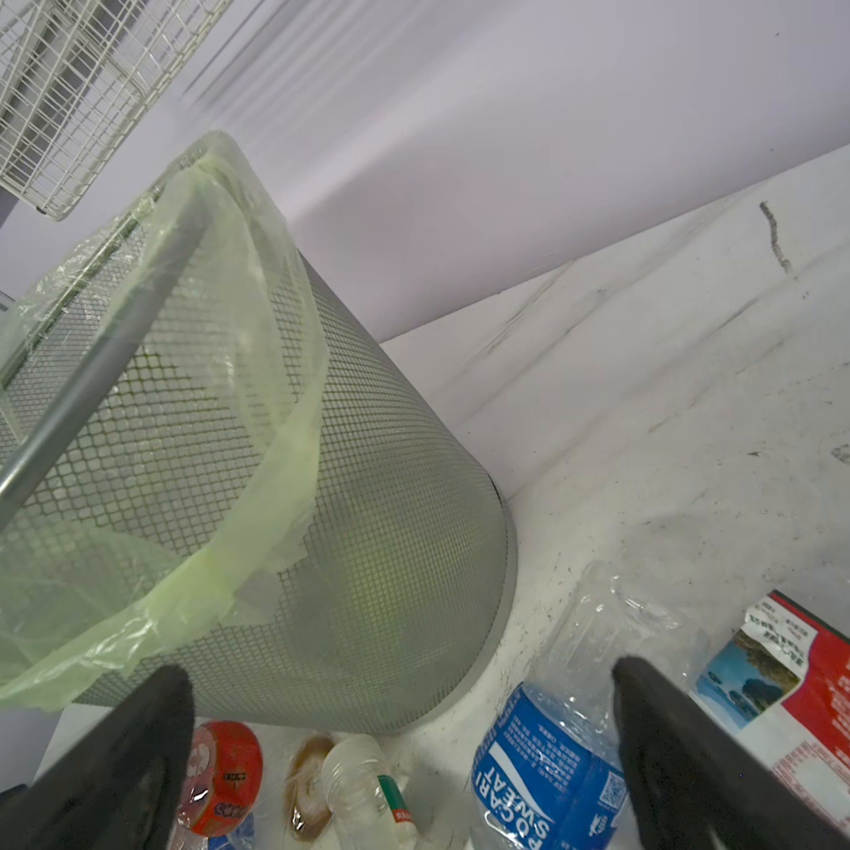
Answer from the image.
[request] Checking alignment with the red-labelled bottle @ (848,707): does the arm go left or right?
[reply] Right.
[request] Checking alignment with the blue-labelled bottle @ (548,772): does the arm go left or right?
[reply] Right.
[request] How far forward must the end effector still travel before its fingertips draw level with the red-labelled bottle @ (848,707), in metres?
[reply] Approximately 0.050m.
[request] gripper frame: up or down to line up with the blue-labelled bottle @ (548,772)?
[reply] Down.
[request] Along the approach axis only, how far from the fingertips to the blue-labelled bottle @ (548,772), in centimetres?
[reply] Approximately 6.0cm.
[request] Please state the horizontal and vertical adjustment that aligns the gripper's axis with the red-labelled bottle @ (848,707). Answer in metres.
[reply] 0.165m to the right; 0.079m down.
